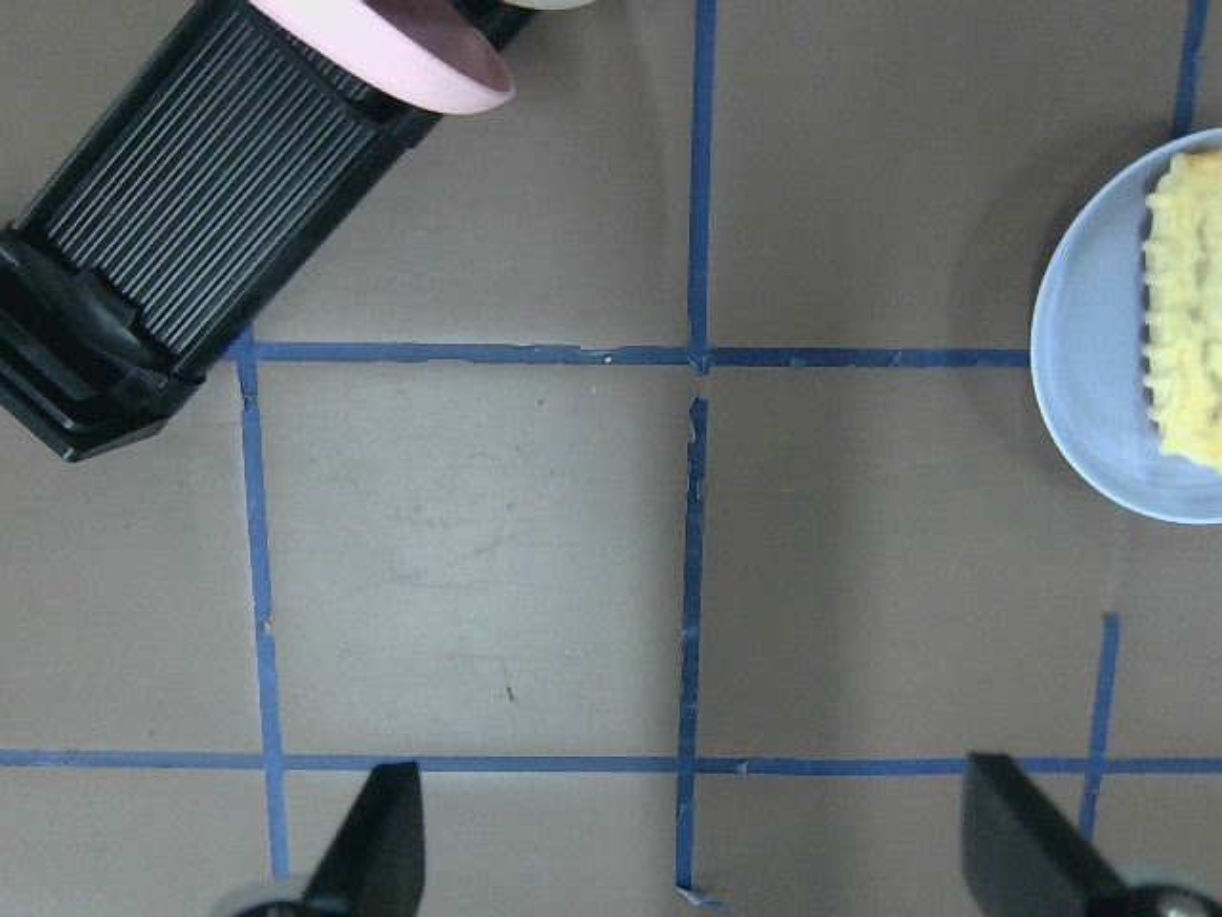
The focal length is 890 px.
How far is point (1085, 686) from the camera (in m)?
0.509
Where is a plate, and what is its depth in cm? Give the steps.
Pixel: (1089, 325)
Opposite edges: (1126, 169), (1126, 507)
Apparent size = 507 - 169 = 338 px
Actual size ≈ 17.0 cm
Distance = focal length · actual size / apparent size = 890 · 17.0 / 338 = 44.8 cm
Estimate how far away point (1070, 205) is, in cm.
45.5
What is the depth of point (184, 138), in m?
0.434
